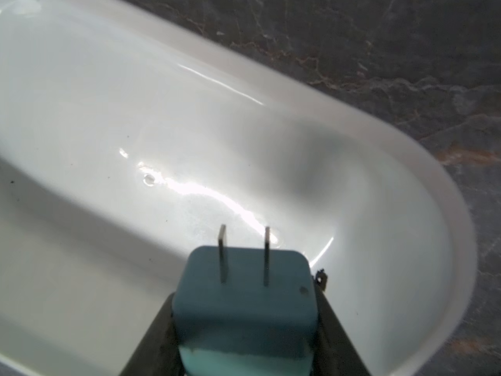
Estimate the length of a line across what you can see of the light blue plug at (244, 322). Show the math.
Physical size ≈ 4.1 cm
Edge pixels: (173, 322), (318, 322)
Size in the image = 318 - 173 = 145 px
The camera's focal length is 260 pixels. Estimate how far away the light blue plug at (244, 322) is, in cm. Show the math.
Depth = focal length × physical size / size in the image = 260 × 4.1 / 145 = 7.4 cm
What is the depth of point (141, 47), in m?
0.13
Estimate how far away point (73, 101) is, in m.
0.15
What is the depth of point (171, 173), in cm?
15.0
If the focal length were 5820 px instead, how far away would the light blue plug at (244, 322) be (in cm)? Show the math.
Depth = focal length × physical size / size in the image = 5820 × 4.1 / 145 = 164.6 cm
